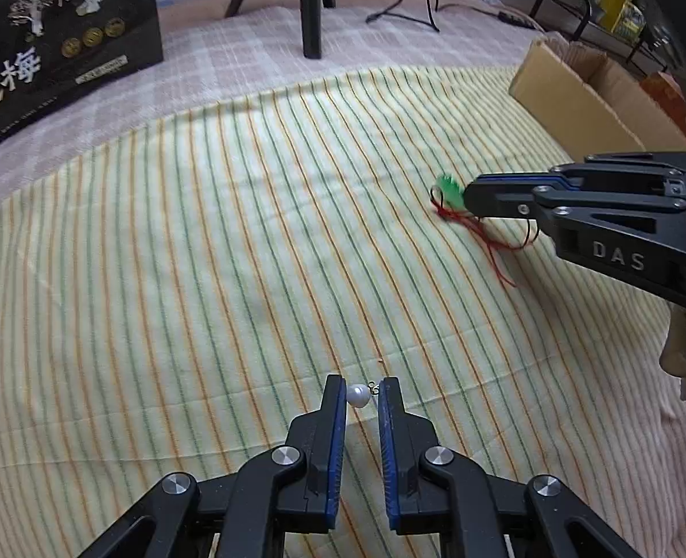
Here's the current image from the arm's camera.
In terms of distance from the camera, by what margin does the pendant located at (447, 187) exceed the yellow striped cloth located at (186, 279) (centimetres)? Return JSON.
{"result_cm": 4.4}
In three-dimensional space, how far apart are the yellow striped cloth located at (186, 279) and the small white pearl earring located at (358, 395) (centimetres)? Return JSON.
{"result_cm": 9.1}
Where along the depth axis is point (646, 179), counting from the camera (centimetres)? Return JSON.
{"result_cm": 11.3}
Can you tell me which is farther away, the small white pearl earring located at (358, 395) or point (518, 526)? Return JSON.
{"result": "small white pearl earring located at (358, 395)"}
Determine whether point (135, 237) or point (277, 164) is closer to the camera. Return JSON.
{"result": "point (135, 237)"}
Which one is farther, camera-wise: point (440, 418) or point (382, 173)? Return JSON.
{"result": "point (382, 173)"}
